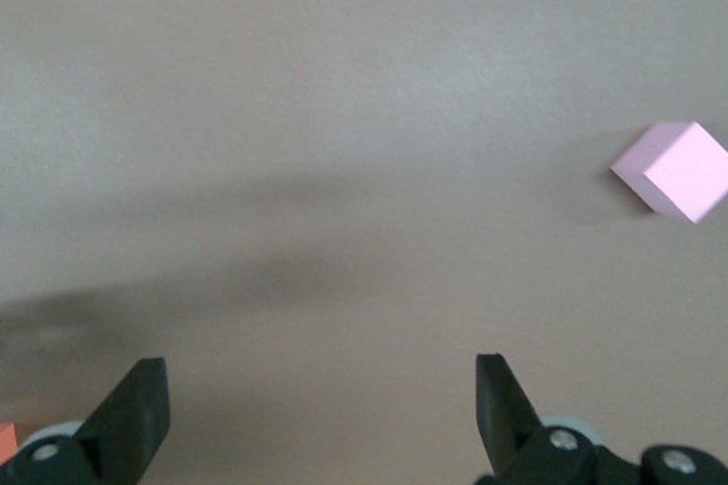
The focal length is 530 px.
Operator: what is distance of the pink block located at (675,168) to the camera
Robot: 42.5cm from the camera.
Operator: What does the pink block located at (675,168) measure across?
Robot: Around 8.2cm, I'd say.
